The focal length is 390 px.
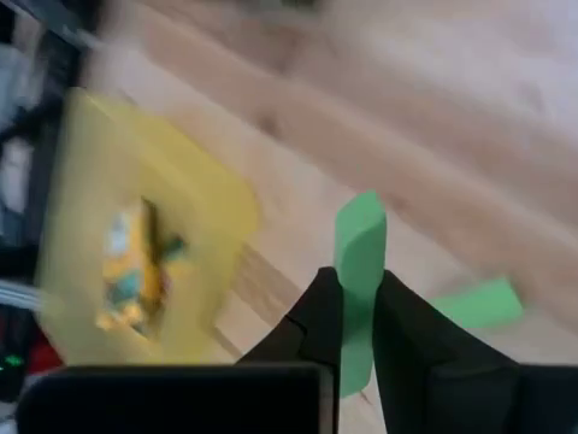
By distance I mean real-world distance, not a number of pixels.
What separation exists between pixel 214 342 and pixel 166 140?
19.1 centimetres

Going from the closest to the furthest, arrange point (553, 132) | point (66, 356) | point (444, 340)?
point (444, 340)
point (553, 132)
point (66, 356)

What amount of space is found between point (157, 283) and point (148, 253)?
30 mm

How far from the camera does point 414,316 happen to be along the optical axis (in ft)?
0.240

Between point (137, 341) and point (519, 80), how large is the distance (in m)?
0.408

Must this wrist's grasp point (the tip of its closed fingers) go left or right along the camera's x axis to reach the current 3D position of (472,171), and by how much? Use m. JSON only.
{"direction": "right", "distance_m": 0.085}

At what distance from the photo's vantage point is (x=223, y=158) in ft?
1.102

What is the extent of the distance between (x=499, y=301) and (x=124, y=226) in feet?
1.140

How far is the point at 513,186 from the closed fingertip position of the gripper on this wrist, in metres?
0.141

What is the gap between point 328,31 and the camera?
0.863ft

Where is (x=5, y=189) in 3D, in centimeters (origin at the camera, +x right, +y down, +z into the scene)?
(-40.4, -3.9, 58.3)

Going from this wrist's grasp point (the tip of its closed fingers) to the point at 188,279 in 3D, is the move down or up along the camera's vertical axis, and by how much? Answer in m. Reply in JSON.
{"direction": "down", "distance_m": 0.027}

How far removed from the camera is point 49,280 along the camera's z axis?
1.410 ft

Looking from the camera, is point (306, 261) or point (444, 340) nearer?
point (444, 340)

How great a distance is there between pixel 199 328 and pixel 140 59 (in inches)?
10.56

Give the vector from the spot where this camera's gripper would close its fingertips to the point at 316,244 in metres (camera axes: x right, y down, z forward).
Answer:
(0.001, 0.001, 0.175)

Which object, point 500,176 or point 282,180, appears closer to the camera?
point 500,176

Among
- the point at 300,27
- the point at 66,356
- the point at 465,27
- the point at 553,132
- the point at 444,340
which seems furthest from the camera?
the point at 66,356

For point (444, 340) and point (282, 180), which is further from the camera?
point (282, 180)

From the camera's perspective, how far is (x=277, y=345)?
0.065 meters

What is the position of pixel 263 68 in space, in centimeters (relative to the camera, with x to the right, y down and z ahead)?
(-1.9, -11.4, 30.1)

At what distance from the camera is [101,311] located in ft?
1.285

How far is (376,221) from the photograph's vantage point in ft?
0.321

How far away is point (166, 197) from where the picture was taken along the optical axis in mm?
384

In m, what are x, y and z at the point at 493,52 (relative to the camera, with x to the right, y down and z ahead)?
(0.110, -0.088, 0.200)

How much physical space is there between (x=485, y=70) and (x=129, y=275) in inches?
13.18

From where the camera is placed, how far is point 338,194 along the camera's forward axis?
0.267 m
